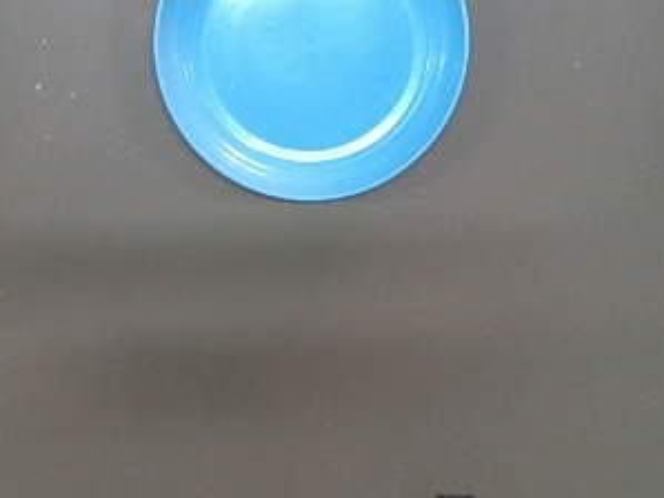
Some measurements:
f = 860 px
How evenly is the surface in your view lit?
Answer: It is lit a little unevenly, with soft, darker shadowy bands across it.
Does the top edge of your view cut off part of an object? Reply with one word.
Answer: Yes
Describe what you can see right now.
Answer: A round, shiny blue dish lies on a plain grey-brown surface, with its top cut off by the upper edge of the view. The rest of the surface is mostly bare, apart from a few tiny pale specks and faint shadows. A small bit of something dark just shows at the bottom edge.
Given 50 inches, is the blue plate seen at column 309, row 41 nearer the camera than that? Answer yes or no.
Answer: Yes
